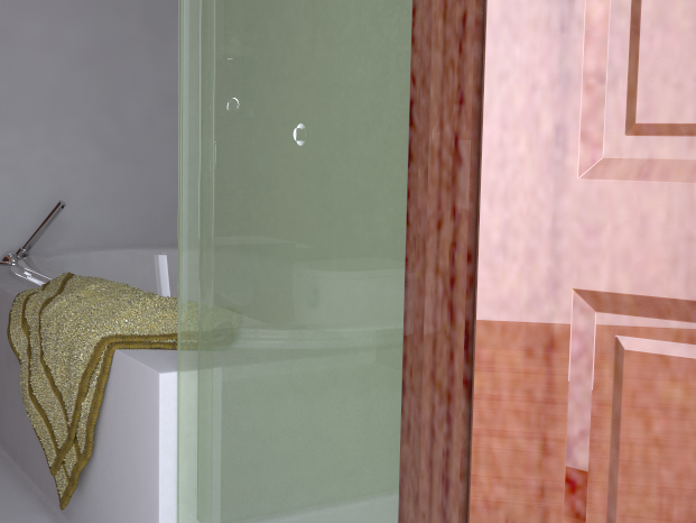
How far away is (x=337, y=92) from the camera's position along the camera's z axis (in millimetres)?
1308

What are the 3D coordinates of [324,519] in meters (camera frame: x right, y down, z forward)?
(-0.03, 0.36, 1.39)

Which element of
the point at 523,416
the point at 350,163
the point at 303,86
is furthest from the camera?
the point at 303,86

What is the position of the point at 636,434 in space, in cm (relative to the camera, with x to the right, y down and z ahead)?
(23, 14, 80)

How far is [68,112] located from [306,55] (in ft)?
7.14

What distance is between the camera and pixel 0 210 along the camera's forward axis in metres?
3.26

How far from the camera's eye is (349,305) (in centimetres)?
131

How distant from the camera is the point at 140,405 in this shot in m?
1.80

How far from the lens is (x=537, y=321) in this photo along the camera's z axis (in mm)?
835

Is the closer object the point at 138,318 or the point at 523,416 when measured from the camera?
the point at 523,416

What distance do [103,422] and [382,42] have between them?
1.10 metres

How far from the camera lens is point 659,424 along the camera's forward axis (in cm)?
79

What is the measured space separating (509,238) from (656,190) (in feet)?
0.42

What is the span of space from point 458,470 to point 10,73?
2724 mm

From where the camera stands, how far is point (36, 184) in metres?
3.31

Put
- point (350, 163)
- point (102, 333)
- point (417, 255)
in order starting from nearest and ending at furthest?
point (417, 255) < point (350, 163) < point (102, 333)

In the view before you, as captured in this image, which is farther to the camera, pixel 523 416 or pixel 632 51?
pixel 523 416

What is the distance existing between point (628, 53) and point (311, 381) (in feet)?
2.46

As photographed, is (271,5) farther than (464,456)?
Yes

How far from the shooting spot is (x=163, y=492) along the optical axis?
1.75 metres

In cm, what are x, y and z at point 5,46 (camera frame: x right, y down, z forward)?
(-113, -70, 320)

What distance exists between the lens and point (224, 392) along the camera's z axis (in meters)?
1.64

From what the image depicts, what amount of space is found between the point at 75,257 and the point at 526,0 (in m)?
2.63
